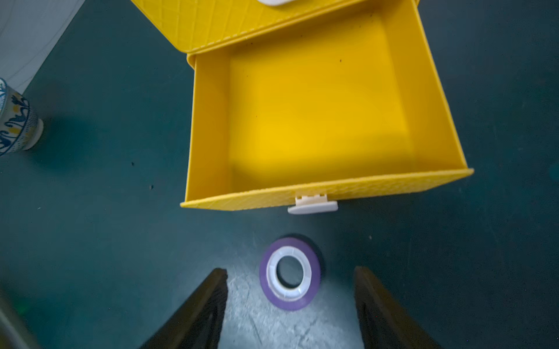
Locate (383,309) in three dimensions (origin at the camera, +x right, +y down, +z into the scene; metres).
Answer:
(0.035, 0.045, 0.068)

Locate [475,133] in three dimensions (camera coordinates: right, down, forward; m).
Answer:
(0.170, -0.031, 0.171)

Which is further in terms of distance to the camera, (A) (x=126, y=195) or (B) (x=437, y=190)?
(A) (x=126, y=195)

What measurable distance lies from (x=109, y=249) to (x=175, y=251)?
0.293 feet

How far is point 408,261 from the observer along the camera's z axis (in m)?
0.158

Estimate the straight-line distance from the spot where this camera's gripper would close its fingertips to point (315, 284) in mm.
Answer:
85

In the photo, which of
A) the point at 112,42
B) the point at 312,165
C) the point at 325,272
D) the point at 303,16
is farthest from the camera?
the point at 112,42

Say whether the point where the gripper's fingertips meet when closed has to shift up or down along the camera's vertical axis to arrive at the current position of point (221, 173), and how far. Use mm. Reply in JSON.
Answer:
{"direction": "up", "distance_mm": 49}

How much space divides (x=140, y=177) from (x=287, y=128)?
0.194 meters

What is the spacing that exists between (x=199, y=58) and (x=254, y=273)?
197 millimetres

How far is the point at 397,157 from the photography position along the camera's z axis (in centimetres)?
17.7

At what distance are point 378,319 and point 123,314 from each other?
0.254 metres

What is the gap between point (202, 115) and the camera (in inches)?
7.11

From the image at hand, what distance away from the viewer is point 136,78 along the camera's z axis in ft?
0.981

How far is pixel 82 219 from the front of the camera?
24.8 cm

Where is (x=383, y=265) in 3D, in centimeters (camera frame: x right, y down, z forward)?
(8.3, 7.2, 16.1)

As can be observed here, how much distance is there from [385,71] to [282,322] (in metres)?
0.241

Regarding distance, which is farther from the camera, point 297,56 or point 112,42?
point 112,42

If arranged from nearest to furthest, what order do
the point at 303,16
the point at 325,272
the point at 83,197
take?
the point at 303,16
the point at 325,272
the point at 83,197

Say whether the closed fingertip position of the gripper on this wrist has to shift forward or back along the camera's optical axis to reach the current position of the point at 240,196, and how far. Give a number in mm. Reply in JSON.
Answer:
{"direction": "forward", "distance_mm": 43}

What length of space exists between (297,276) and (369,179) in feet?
0.357

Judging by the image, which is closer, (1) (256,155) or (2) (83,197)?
(1) (256,155)

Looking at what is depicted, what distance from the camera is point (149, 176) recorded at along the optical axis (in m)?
0.243

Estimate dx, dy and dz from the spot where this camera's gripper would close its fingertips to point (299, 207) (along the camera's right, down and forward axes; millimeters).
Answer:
(8, -26, 54)

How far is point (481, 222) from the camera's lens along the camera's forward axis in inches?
6.06

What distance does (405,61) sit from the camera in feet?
0.569

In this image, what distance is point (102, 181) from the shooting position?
25.8 cm
